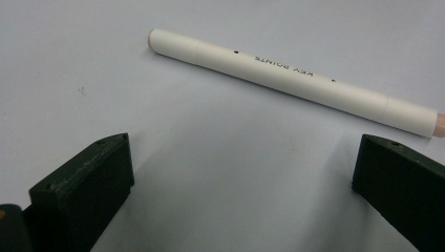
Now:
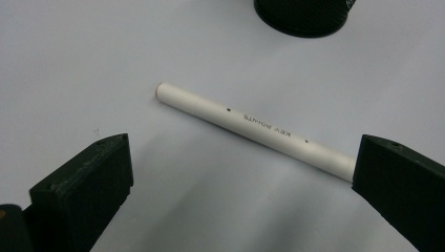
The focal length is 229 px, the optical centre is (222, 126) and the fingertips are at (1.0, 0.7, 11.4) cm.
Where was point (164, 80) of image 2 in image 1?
[155, 26]
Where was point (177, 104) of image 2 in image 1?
[176, 53]
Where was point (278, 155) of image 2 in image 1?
[300, 102]
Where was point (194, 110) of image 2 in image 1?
[195, 58]
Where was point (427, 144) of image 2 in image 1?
out of view
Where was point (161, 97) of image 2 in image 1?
[155, 47]
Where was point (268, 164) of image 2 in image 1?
[288, 113]
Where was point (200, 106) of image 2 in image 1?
[202, 52]
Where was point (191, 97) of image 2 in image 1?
[191, 42]
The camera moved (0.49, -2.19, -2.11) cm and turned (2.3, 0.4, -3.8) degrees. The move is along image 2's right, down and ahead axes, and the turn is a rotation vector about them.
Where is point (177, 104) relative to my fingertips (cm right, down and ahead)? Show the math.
Same point in image 1: (176, 53)
Lens distortion: small
Corrected for the turn = (176, 53) rotated by (-2.3, -0.4, 3.8) degrees = (179, 60)
Shift in y = 60 - 104 = -44 px
Pixels from centre = 60 - 126 = -66 px
Depth = (focal length · move down - pixels from centre · move ahead) / shift = (229 · (-2.19) - (-66) · (-2.11)) / (-44) = (-501.51 - 139.26) / (-44) = -640.77 / (-44) = 14.6 cm
Right of the camera = (x - centre x) · depth / focal length = (177 - 222) · 14.6 / 229 = -2.9 cm
Down from the camera = (y - centre y) · depth / focal length = (104 - 126) · 14.6 / 229 = -1.4 cm
From the fingertips = (right, down, depth) - fingertips = (-2.9, -1.4, 14.6) - (1.0, 0.7, 11.4) = (-3.9, -2.1, 3.2) cm
Would the fingertips close on that exact spot? no
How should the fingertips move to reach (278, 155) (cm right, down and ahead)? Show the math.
Same point in image 1: (300, 102)
Lens distortion: small
Corrected for the turn = (300, 102) rotated by (-2.3, -0.4, 3.8) degrees = (299, 116)
Shift in y = 116 - 155 = -39 px
Pixels from centre = 116 - 126 = -10 px
Depth = (focal length · move down - pixels from centre · move ahead) / shift = (229 · (-2.19) - (-10) · (-2.11)) / (-39) = (-501.51 - 21.1) / (-39) = -522.61 / (-39) = 13.4 cm
Right of the camera = (x - centre x) · depth / focal length = (278 - 222) · 13.4 / 229 = 3.3 cm
Down from the camera = (y - centre y) · depth / focal length = (155 - 126) · 13.4 / 229 = 1.7 cm
From the fingertips = (right, down, depth) - fingertips = (3.3, 1.7, 13.4) - (1.0, 0.7, 11.4) = (2.3, 1.0, 2.0) cm
Would the fingertips close on that exact spot? no
